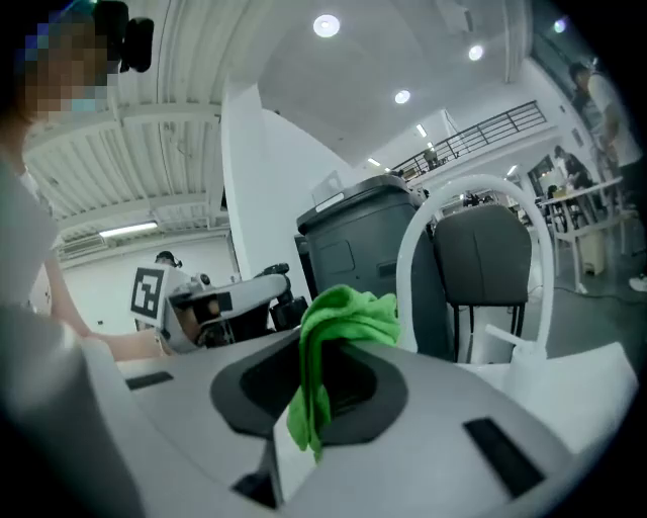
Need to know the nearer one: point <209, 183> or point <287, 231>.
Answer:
point <287, 231>
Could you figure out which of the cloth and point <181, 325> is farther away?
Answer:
point <181, 325>
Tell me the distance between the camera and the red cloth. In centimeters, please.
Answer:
not in frame
